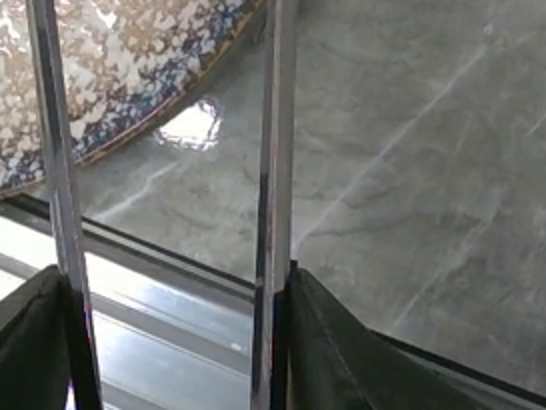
(1) How far from the camera would you say the spot at pixel [237, 47] is in centimetres?
Solution: 22.2 cm
(2) How far off is the spot at pixel [425, 255] from whoever took this picture in centimetres?
Solution: 22.8 cm
(3) The spot at pixel [247, 87] — depth in centimetres?
Solution: 22.4 cm
(4) Find the distance between the spot at pixel [531, 219] and the camera. (in centimetres)
Solution: 22.1 cm
(5) the depth at the spot at pixel [183, 259] in centimetres?
Solution: 24.0 cm
(6) Depth to the spot at pixel [539, 17], please. (in centimetres)
Solution: 20.8 cm
(7) Based on this photo, what's the distance between the spot at pixel [183, 259] and the spot at pixel [531, 219] in centimetres?
Solution: 10.0 cm
(8) Range to the spot at pixel [35, 109] in centimetres?
Solution: 22.3 cm
